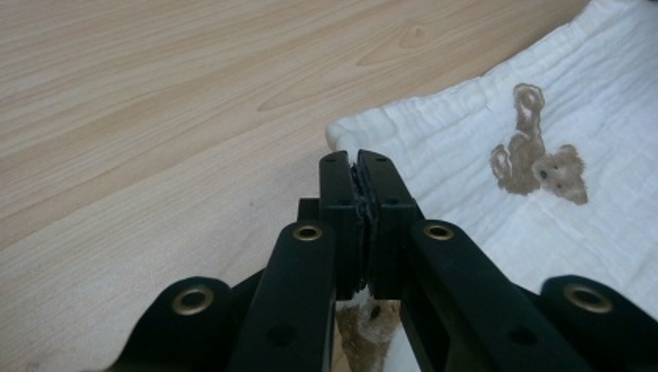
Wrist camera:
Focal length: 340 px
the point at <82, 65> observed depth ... 7.8 in.
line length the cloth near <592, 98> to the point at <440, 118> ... 4.8 in.
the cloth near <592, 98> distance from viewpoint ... 8.6 in.
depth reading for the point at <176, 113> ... 7.6 in.
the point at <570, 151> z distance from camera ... 8.2 in.
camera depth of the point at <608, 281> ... 7.0 in.
